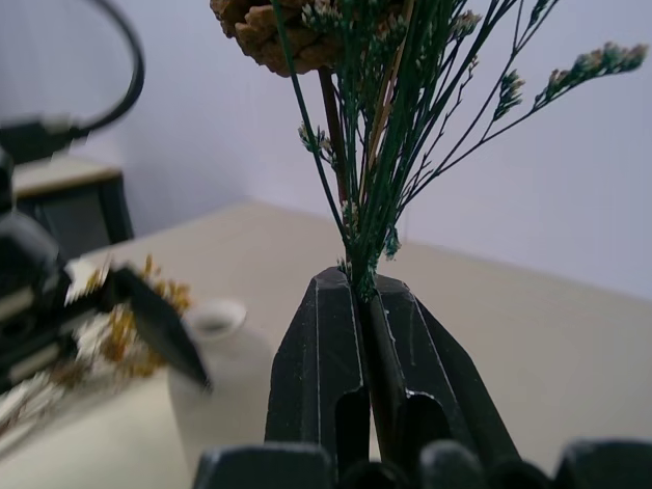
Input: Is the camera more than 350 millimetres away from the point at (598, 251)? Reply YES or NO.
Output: YES
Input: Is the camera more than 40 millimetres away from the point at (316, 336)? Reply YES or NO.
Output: YES
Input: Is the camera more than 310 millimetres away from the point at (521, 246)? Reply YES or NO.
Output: YES
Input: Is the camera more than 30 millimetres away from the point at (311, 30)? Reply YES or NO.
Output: YES
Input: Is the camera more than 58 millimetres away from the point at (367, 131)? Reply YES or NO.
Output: YES
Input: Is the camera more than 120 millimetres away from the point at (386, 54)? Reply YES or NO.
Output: NO
